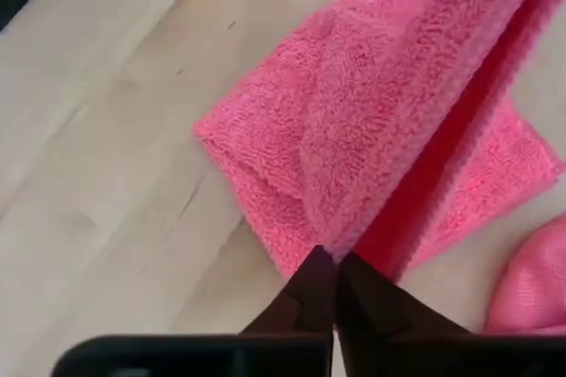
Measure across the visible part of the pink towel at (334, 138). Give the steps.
Physical span: about 17.8 cm
Edge pixels: (200, 138), (540, 138)
Apparent span = 540 - 200 = 340 px
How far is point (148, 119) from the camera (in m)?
0.176
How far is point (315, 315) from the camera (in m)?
0.064
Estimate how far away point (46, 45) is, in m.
0.175
